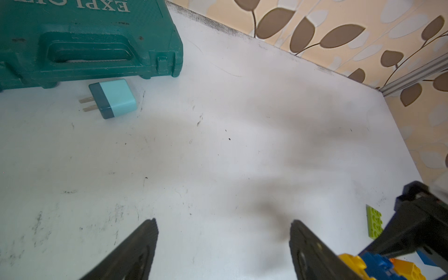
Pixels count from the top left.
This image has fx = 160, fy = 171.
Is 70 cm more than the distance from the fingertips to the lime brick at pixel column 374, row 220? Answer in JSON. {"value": true}
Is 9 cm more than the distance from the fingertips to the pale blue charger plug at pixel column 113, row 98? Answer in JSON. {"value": false}
